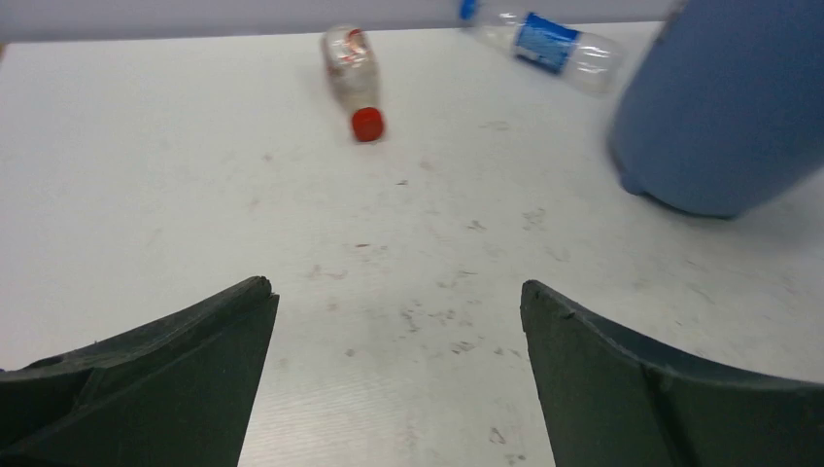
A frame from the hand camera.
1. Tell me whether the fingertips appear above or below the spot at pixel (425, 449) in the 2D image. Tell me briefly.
The fingertips appear above the spot at pixel (425, 449) in the 2D image.
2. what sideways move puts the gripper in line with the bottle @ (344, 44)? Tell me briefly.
For the bottle @ (344, 44): 0.079 m to the left.
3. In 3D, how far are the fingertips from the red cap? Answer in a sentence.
That's about 0.361 m.
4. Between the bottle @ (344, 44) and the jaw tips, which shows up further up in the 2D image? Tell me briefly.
In the 2D image, the bottle @ (344, 44) appears further up.
